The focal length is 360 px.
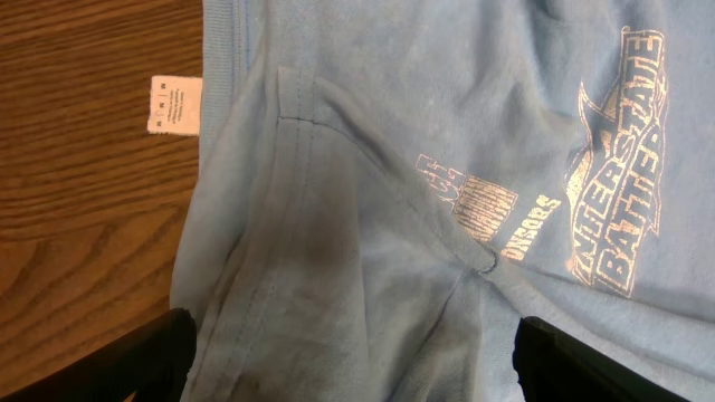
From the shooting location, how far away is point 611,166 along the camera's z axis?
164mm

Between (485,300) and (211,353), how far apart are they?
0.392 ft

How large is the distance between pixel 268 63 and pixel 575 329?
18.1 centimetres

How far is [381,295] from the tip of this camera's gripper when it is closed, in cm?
6.4

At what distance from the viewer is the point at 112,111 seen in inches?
6.44

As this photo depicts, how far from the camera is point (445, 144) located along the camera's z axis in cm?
16.3

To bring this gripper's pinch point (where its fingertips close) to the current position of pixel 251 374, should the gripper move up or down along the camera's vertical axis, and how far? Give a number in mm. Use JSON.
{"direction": "down", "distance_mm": 39}

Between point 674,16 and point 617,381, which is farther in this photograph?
point 674,16

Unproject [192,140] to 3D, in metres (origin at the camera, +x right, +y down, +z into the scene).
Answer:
(-0.076, -0.028, 0.165)

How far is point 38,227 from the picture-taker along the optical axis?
162 millimetres

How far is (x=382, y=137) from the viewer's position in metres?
0.16

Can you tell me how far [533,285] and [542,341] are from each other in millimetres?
85

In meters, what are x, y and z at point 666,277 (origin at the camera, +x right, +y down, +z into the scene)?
(0.141, 0.035, 0.165)

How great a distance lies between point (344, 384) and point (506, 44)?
167 mm

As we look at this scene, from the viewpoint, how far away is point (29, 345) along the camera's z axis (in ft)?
0.53

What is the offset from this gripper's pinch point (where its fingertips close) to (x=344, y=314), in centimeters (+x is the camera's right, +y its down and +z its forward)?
(-0.5, 1.4, 5.9)

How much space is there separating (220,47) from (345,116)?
0.07m

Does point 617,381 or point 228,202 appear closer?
point 617,381

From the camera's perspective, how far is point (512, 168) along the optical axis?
162 mm

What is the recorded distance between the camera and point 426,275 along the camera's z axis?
159 millimetres

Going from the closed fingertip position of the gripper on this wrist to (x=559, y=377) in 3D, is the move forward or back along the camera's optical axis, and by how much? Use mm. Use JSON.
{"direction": "back", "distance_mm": 19}

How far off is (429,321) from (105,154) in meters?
0.16

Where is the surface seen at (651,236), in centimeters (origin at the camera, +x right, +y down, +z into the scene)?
(13.4, 1.6, 16.5)

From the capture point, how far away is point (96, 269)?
16.3 cm
